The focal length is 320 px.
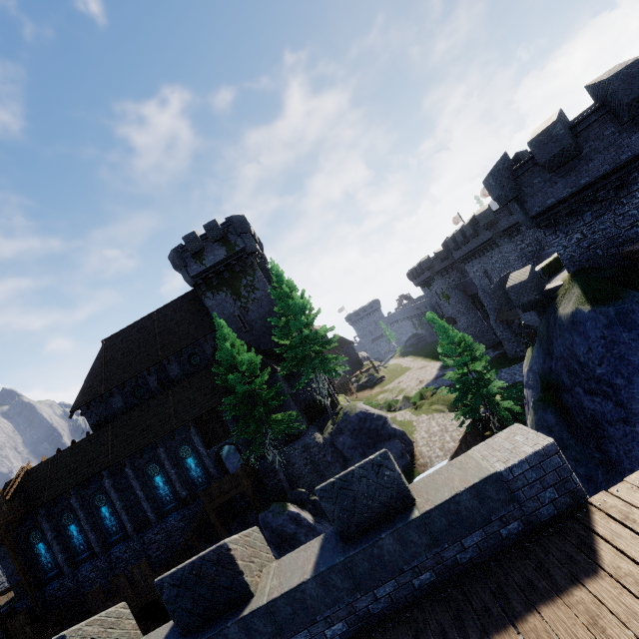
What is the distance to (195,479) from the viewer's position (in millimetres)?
26000

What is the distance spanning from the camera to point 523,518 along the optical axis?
4789mm

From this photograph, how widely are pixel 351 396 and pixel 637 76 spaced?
5381cm

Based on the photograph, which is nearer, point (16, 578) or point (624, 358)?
point (624, 358)

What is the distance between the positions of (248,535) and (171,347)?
26803mm

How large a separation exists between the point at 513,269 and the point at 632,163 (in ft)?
71.2

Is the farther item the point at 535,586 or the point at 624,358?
the point at 624,358

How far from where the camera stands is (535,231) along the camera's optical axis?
32.6m

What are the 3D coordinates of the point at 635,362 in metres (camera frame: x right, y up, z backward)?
(12.34, -1.70, -12.48)

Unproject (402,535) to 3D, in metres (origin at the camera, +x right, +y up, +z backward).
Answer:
(1.26, -3.26, -4.82)

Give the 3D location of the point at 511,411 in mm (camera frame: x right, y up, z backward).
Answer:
(13780, -6621, -22906)

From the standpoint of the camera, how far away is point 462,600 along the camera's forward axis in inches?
172

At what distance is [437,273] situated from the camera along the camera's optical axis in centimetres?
5222

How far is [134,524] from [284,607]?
28229 mm

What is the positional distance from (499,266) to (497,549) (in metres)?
36.3

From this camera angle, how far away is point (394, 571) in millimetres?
4793

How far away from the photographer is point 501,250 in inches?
1320

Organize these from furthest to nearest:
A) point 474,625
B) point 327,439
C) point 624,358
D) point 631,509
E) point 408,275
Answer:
1. point 408,275
2. point 327,439
3. point 624,358
4. point 631,509
5. point 474,625

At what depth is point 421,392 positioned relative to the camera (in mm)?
36844

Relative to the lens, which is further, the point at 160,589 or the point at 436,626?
the point at 160,589

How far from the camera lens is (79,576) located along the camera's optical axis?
25.2 m

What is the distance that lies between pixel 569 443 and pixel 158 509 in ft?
94.3

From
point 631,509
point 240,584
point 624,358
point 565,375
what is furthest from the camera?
point 565,375
